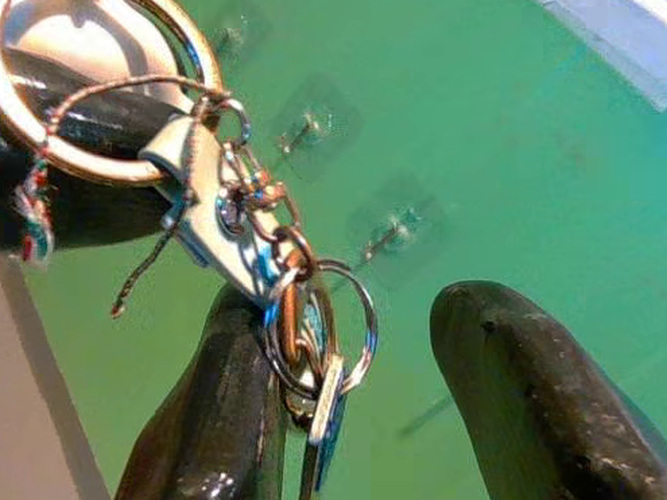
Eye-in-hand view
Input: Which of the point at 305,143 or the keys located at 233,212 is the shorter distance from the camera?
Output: The keys located at 233,212
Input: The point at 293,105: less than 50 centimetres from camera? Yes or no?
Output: Yes
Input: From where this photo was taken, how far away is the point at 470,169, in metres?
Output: ~0.298 metres
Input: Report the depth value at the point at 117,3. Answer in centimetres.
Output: ~9.4 centimetres
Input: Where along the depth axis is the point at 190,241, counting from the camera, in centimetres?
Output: ~7.6 centimetres
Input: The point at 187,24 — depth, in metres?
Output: ~0.098 metres
